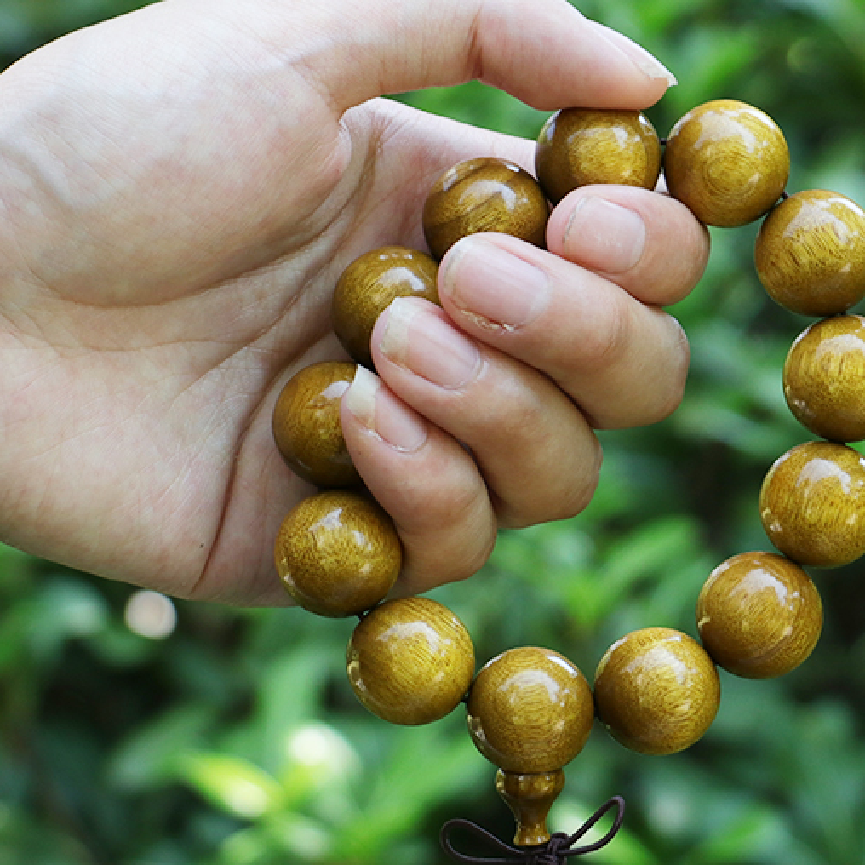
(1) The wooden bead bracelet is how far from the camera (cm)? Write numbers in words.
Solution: twenty-eight centimetres
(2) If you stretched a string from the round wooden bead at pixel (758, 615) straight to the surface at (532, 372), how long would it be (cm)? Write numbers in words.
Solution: five centimetres
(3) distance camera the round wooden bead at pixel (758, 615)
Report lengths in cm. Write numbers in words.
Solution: twenty-eight centimetres
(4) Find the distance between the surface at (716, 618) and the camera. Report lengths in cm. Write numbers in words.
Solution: twenty-eight centimetres
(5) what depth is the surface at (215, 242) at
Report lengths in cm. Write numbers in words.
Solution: thirty centimetres
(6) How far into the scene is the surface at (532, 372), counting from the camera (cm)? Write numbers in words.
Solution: thirty centimetres
